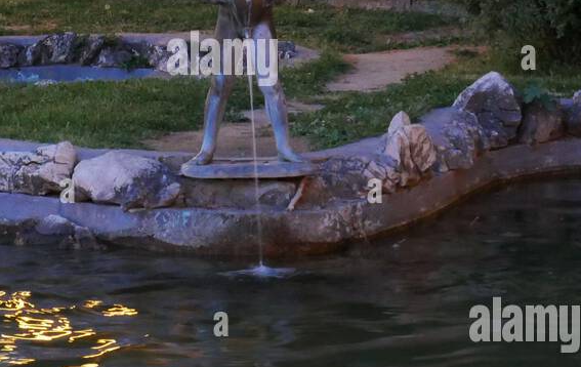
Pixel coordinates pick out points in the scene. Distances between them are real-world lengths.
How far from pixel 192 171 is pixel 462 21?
4.81 metres

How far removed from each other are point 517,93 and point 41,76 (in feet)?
13.7

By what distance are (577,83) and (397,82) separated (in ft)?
3.85

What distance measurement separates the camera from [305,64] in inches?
482

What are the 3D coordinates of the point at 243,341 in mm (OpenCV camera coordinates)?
(-189, 633, 7041)

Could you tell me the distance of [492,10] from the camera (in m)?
12.2

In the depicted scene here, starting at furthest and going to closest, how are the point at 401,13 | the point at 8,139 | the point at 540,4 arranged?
the point at 401,13
the point at 540,4
the point at 8,139

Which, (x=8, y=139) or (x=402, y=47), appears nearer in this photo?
(x=8, y=139)

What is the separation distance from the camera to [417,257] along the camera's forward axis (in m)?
8.41

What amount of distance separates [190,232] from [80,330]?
138 cm

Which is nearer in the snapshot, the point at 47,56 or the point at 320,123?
the point at 320,123

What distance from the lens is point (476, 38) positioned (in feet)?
41.9

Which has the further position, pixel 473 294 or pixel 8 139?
pixel 8 139

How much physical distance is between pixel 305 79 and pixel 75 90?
1.54m

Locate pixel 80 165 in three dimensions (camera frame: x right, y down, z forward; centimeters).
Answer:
(-105, -9, 875)

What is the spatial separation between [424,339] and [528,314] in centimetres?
54

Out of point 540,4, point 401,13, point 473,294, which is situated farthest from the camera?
point 401,13

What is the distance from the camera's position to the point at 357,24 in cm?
1450

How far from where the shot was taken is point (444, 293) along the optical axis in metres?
7.76

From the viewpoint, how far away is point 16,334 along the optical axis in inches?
281

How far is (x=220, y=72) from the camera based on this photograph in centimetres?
867

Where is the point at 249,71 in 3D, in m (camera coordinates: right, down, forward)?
(-0.20, -0.56, 8.67)

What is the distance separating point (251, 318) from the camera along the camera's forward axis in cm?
738
